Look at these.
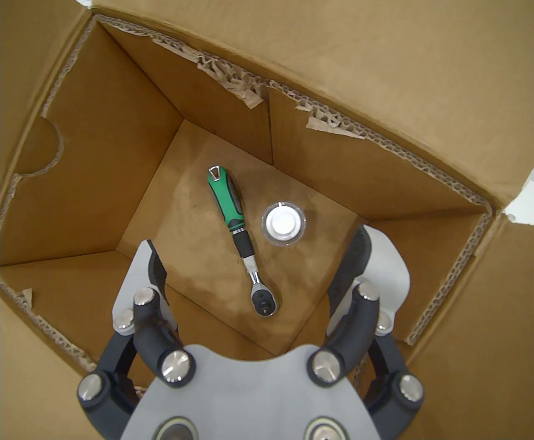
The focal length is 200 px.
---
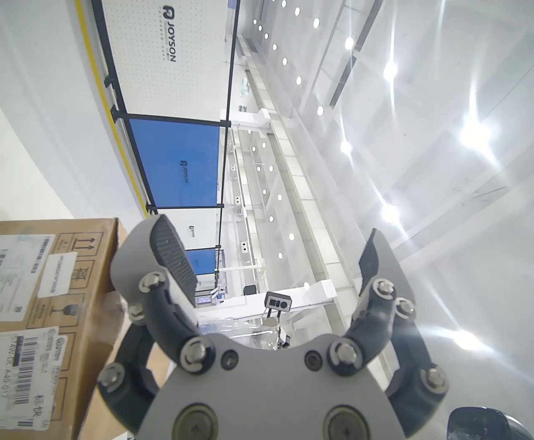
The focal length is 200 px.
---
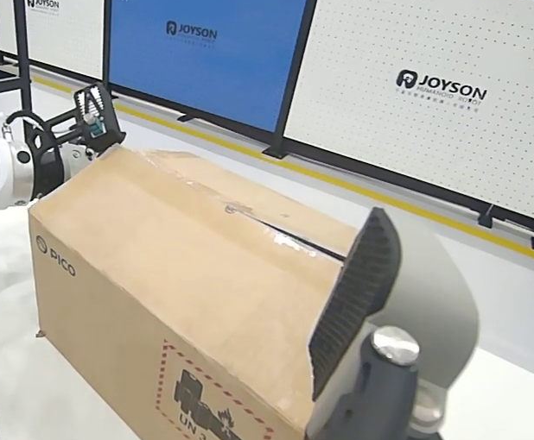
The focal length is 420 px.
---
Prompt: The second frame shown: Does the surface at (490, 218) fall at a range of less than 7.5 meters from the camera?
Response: Yes.

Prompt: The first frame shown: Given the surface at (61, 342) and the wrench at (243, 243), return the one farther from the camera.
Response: The wrench at (243, 243).

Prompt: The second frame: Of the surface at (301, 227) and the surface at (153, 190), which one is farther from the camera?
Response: The surface at (301, 227).

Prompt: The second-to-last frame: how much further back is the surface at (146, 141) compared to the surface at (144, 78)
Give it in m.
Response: Roughly 0.486 meters.

